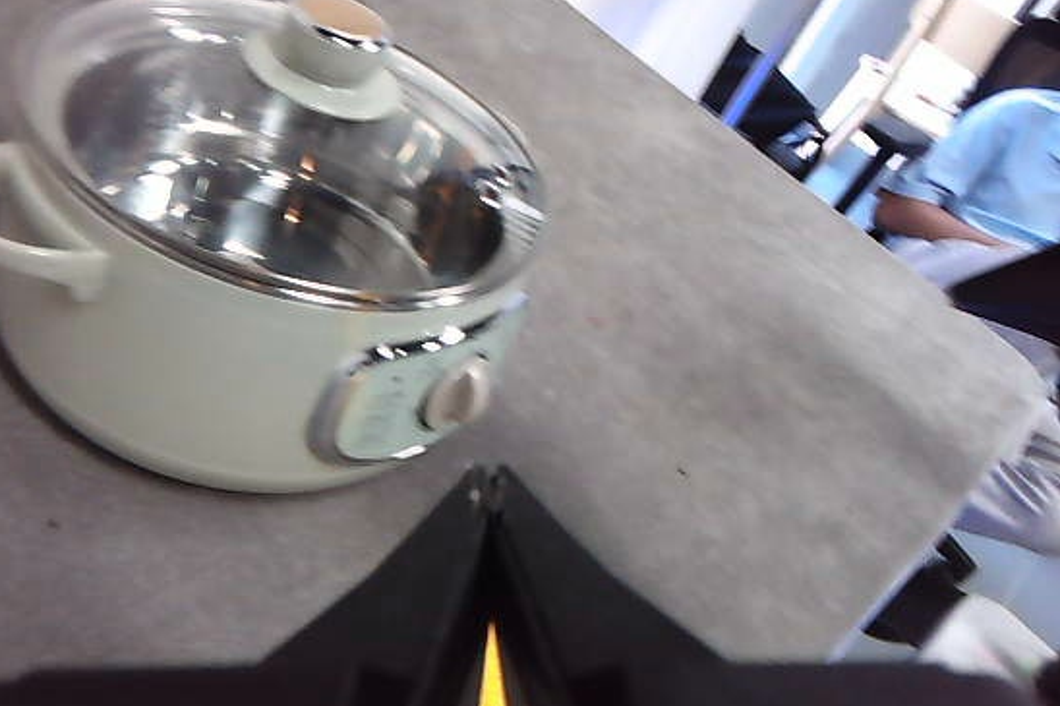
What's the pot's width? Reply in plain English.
The physical width of the pot comes out to 9.1 in.
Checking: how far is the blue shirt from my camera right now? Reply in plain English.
The blue shirt appears at a camera distance of 61.6 in.
